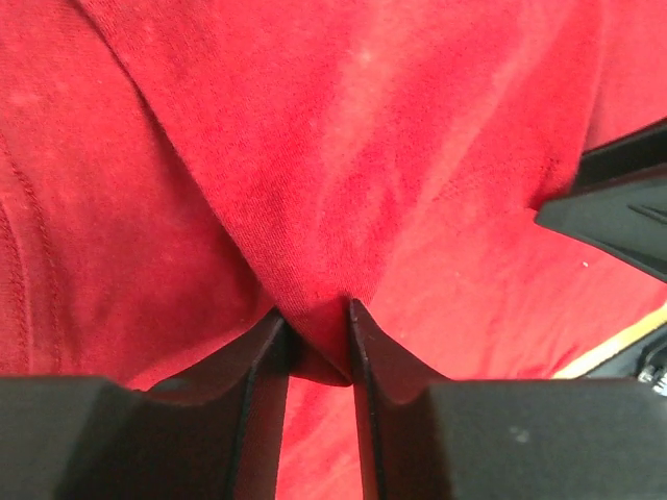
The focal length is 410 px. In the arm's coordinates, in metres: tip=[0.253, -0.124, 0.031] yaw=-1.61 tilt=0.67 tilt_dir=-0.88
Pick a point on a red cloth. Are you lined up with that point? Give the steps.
Red cloth: pixel (214, 161)
Where the gripper would land, going straight down: (318, 306)
Gap right in the image ≈ -0.027 m
Gap up in the image ≈ 0.054 m
Image right, in the arm's axes = (cos(yaw), sin(yaw)) = (cos(-1.61), sin(-1.61)) = (-0.039, -0.999)
Image up, in the arm's axes = (-sin(yaw), cos(yaw)) = (0.999, -0.039)
Move = gap right × image right + gap up × image up = -0.027 × (-0.039, -0.999) + 0.054 × (0.999, -0.039) = (0.055, 0.025) m
New position = tip + move = (0.253, -0.124) + (0.055, 0.025) = (0.308, -0.099) m
Length of the move = √(0.055² + 0.025²) = 0.060 m
Lined up (within 0.02 m)? 0.060 ≥ 0.02, so no
